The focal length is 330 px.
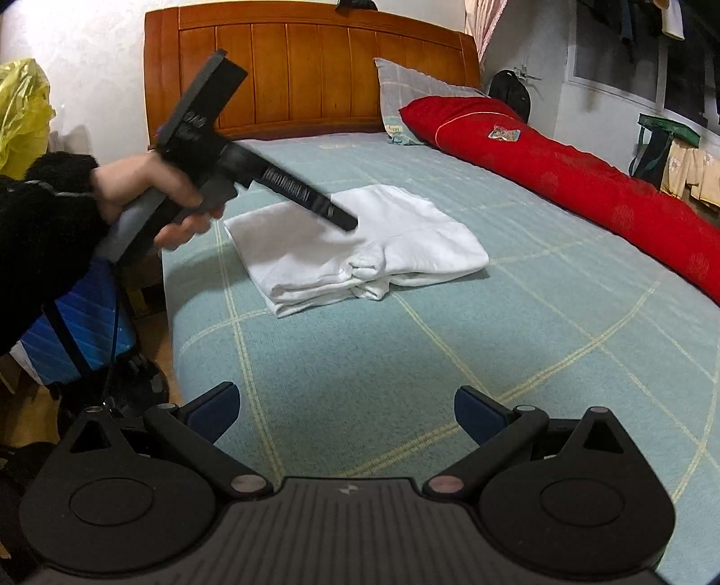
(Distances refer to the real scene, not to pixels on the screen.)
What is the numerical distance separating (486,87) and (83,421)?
203.8 cm

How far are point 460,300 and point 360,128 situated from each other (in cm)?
109.7

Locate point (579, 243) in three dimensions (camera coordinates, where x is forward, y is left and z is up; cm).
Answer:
(52.6, -42.8, 12.8)

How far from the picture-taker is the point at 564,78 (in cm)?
162.1

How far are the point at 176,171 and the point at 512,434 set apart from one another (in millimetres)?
275

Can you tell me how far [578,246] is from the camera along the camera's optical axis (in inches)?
20.20

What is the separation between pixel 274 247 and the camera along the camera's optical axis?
332mm

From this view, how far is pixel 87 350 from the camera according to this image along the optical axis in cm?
67.1

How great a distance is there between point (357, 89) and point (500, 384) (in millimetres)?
1242

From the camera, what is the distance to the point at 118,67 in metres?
0.687

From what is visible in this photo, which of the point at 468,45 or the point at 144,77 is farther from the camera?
the point at 468,45

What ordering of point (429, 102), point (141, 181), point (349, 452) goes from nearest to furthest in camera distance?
point (349, 452) → point (141, 181) → point (429, 102)

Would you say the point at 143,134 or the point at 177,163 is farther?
the point at 143,134

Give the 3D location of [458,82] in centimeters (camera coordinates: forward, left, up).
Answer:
(127.5, -49.8, 108.1)

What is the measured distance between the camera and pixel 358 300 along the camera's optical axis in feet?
1.012

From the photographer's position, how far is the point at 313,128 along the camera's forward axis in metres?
1.099

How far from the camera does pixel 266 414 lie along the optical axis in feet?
0.676

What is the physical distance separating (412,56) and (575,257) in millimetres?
1182

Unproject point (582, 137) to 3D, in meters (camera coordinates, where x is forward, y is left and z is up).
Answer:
(1.720, -1.592, 1.209)

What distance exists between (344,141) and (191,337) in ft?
3.077

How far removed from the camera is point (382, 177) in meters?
0.690

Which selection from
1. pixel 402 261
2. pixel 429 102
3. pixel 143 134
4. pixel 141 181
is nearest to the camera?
pixel 141 181

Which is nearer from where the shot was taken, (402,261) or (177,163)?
(177,163)
